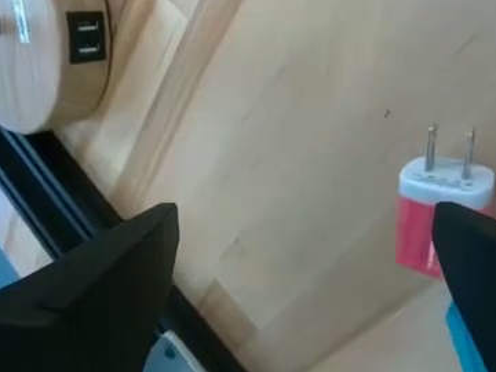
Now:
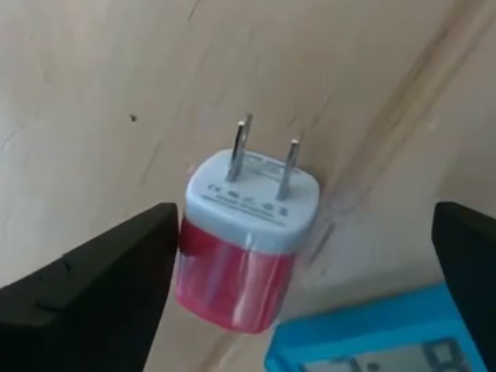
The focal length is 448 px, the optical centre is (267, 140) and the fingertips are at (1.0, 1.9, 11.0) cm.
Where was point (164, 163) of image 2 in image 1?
[399, 150]
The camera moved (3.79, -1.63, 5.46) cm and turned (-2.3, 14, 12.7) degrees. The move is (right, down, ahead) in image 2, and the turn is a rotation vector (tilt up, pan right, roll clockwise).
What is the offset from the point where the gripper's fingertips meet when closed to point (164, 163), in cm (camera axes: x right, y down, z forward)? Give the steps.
Match in image 1: (399, 150)
Lens distortion: small
With the camera's turn undone = (399, 150) rotated by (2.3, -14, -12.7) degrees = (284, 116)
Parallax in x = 284 - 164 = 120 px
Pixels from centre = 284 - 267 = 17 px
Depth = (focal length * move right - pixels from centre * move ahead) / parallax = (448 * 3.79 - 17 * 5.46) / 120 = (1697.92 - 92.82) / 120 = 1605.1 / 120 = 13.4 cm
Right of the camera = (x - centre x) * depth / focal length = (164 - 267) * 13.4 / 448 = -3.1 cm
Down from the camera = (y - centre y) * depth / focal length = (163 - 140) * 13.4 / 448 = 0.7 cm
From the fingertips = (right, down, depth) - fingertips = (-3.1, 0.7, 13.4) - (1.0, 1.9, 11.0) = (-4.1, -1.2, 2.4) cm
Between the fingers? no
